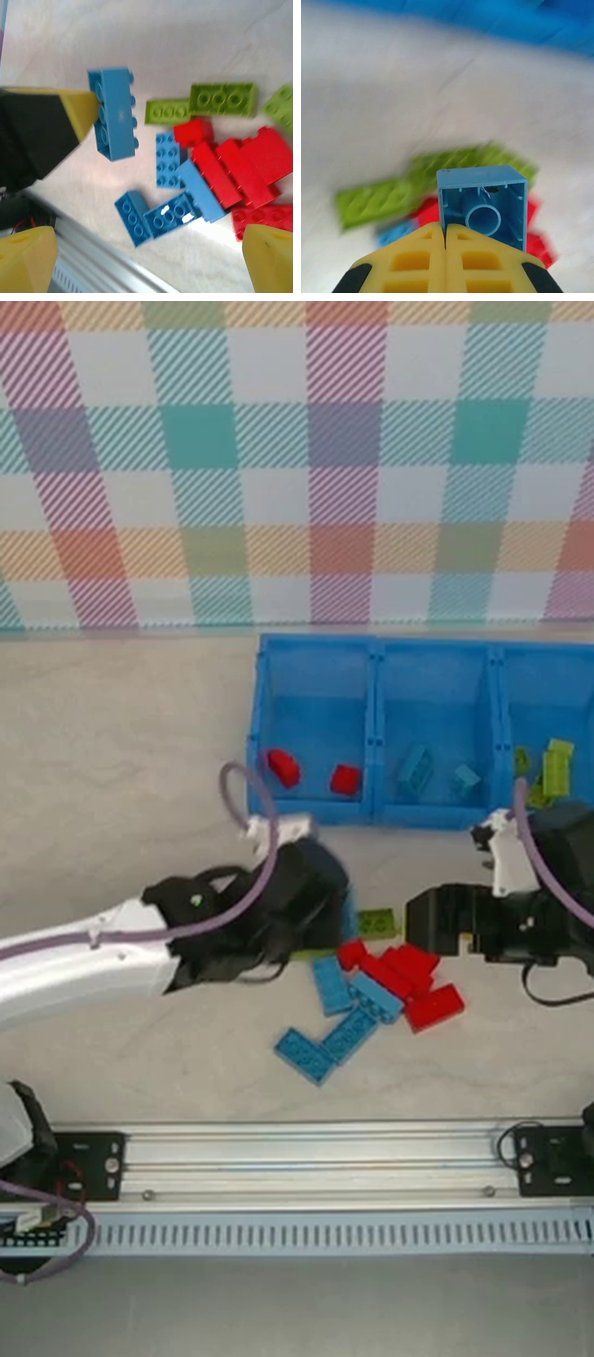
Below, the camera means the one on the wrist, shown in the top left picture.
| the surface at 72,111 z-depth | 155 millimeters |
| the surface at 217,58 z-depth | 259 millimeters |
| front-most of the surface at 139,227, the surface at 41,82 | The surface at 139,227 |
